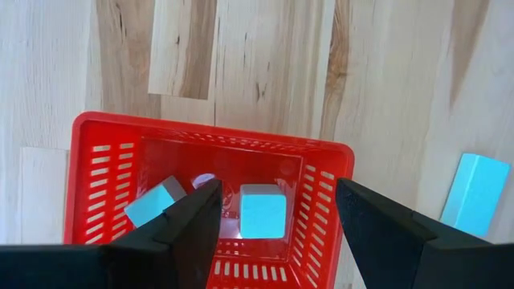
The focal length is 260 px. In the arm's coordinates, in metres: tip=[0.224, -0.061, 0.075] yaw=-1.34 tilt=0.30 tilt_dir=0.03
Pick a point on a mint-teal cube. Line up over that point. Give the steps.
Mint-teal cube: at (263, 216)
Going straight down, the gripper lands at: (265, 165)
Offset right in the image ≈ -0.004 m
Offset up in the image ≈ -0.029 m
Image right, in the arm's axes = (cos(yaw), sin(yaw)) = (cos(-1.34), sin(-1.34)) = (0.229, -0.973)
Image up, in the arm's axes = (-sin(yaw), cos(yaw)) = (0.973, 0.229)
Move = offset right × image right + offset up × image up = -0.004 × (0.229, -0.973) + (-0.029) × (0.973, 0.229) = (-0.029, -0.003) m
Goal = tip + move = (0.224, -0.061) + (-0.029, -0.003) = (0.195, -0.064) m
Length of the move = √((-0.029)² + (-0.003)²) = 0.029 m
Already lined up (within 0.02 m)? 0.029 ≥ 0.02, so no
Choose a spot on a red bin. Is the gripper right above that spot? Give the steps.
Red bin: at (91, 152)
Going straight down, the gripper lands at: (265, 165)
Offset right in the image ≈ -0.101 m
Offset up in the image ≈ 0.015 m
Image right, in the arm's axes = (cos(yaw), sin(yaw)) = (cos(-1.34), sin(-1.34)) = (0.229, -0.973)
Image up, in the arm's axes = (-sin(yaw), cos(yaw)) = (0.973, 0.229)
Move = offset right × image right + offset up × image up = -0.101 × (0.229, -0.973) + 0.015 × (0.973, 0.229) = (-0.009, 0.102) m
Goal = tip + move = (0.224, -0.061) + (-0.009, 0.102) = (0.215, 0.041) m
Length of the move = √((-0.009)² + 0.102²) = 0.102 m
Lined up (within 0.02 m)? 0.102 ≥ 0.02, so no
